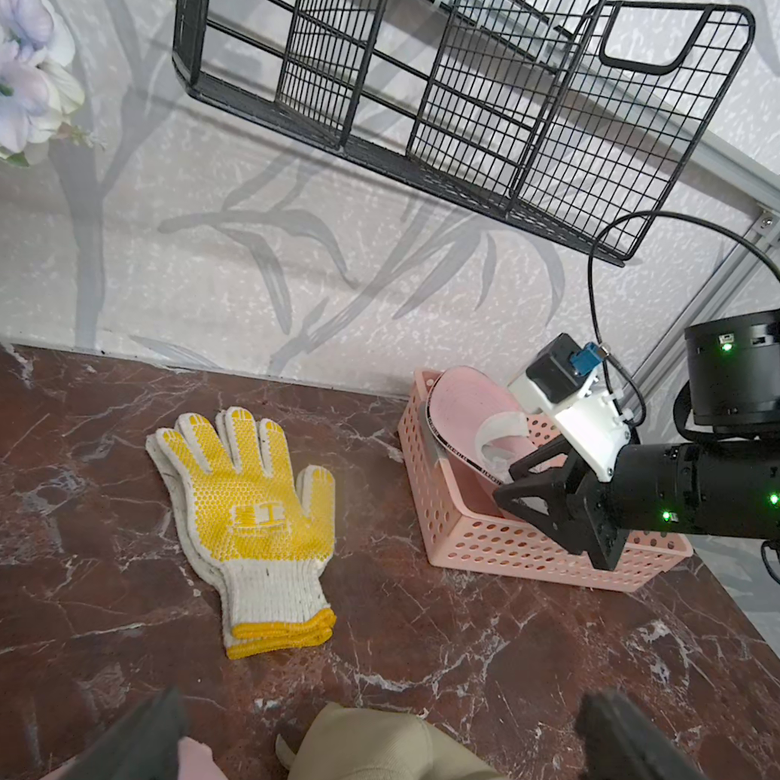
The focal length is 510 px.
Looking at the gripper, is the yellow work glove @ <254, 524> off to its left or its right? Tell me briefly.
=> Left, as far as I can tell.
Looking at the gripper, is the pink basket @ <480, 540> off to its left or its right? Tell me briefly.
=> Right, as far as I can tell.
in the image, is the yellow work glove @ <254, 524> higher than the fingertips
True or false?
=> True.
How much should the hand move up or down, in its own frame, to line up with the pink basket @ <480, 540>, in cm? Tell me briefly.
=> It's 20.7 centimeters down in the gripper's frame.
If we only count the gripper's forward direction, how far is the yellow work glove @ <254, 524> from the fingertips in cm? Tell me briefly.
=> I'd say 28.9 centimeters.
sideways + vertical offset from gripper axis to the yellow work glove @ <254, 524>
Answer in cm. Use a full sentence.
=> It's 10.6 centimeters left and 17.1 centimeters down in the gripper's frame.
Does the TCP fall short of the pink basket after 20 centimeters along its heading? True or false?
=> true
